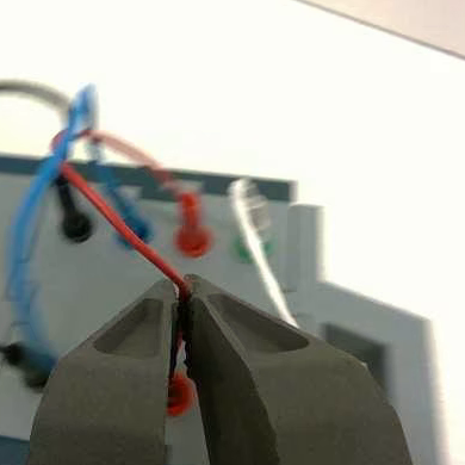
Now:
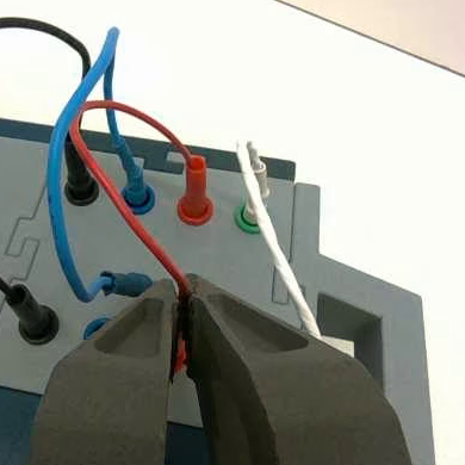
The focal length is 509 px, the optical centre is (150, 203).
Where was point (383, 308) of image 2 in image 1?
[390, 335]
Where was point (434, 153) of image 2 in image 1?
[441, 146]
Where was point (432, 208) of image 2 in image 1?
[440, 205]
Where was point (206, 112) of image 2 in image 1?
[204, 118]
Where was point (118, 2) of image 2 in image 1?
[108, 6]
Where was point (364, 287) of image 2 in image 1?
[370, 314]
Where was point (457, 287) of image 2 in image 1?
out of view
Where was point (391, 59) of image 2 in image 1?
[392, 48]
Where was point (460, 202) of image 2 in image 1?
out of view
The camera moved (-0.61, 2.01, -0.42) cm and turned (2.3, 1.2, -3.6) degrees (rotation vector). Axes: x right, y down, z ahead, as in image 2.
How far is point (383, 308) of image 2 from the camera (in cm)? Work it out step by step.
In image 1: (390, 335)
Lens distortion: small
With the camera's turn undone = (390, 335) rotated by (-2.3, -1.2, 3.6) degrees = (370, 370)
Parallax in y = 370 − 308 = 62 px
Pixels from centre = 370 − 203 = 167 px
Depth = (focal length × move down − pixels from centre × move ahead) / parallax = (509 × 2.01 − 167 × (-0.42)) / 62 = (1023.09 − (-70.14)) / 62 = 1093.23 / 62 = 17.6 cm
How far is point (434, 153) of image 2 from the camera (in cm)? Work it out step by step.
In image 1: (441, 146)
Lens distortion: small
With the camera's turn undone = (441, 146) rotated by (-2.3, -1.2, 3.6) degrees = (429, 185)
Parallax in y = 185 − 153 = 32 px
Pixels from centre = 185 − 203 = -18 px
Depth = (focal length × move down − pixels from centre × move ahead) / parallax = (509 × 2.01 − (-18) × (-0.42)) / 32 = (1023.09 − 7.56) / 32 = 1015.53 / 32 = 31.7 cm
